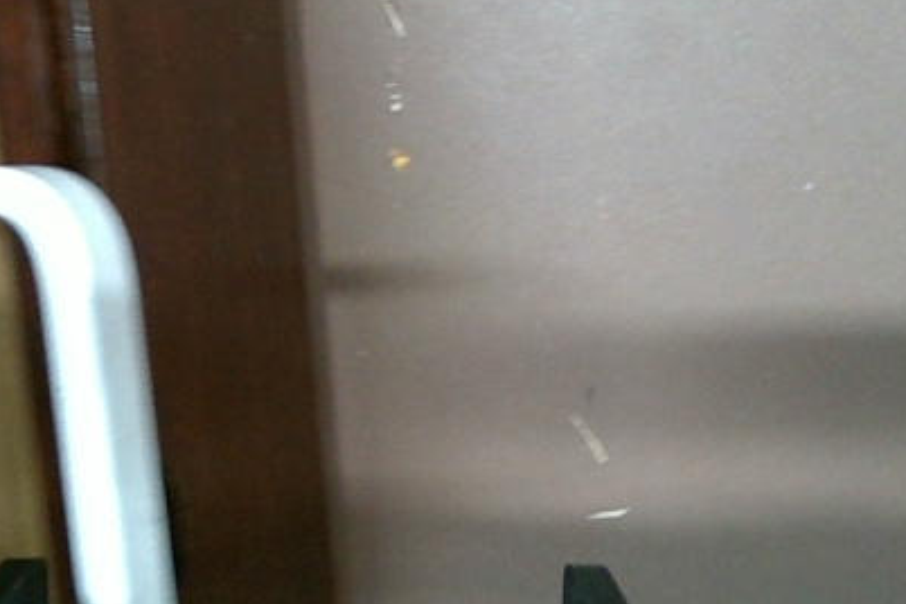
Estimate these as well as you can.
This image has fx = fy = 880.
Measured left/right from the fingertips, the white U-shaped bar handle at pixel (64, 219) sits 34 millimeters to the left.
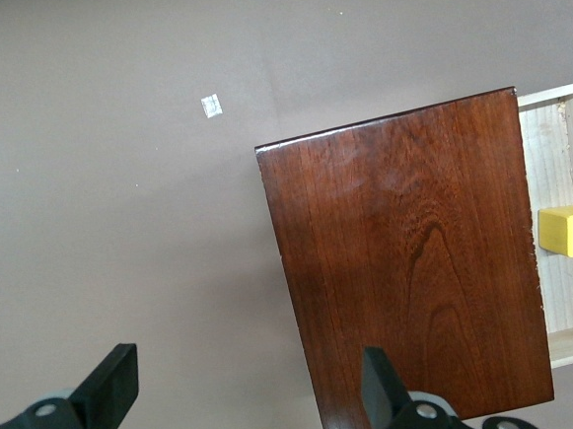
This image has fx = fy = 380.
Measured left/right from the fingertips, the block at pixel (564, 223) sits 340 millimeters to the right.
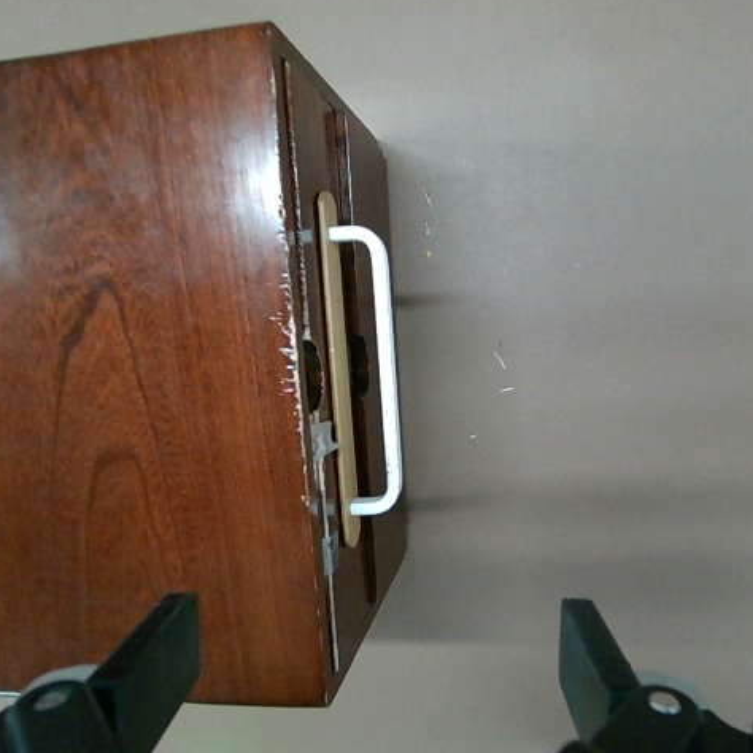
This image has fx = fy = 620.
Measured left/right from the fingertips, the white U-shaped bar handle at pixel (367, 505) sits 20 millimeters to the left.
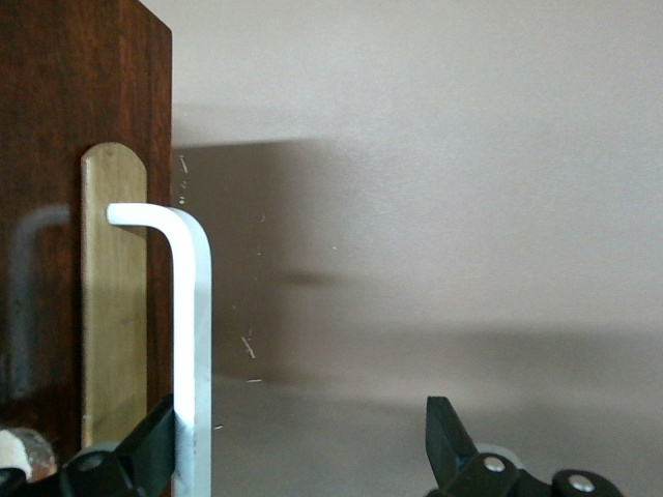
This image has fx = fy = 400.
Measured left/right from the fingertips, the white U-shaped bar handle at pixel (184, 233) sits 38 millimeters to the left.
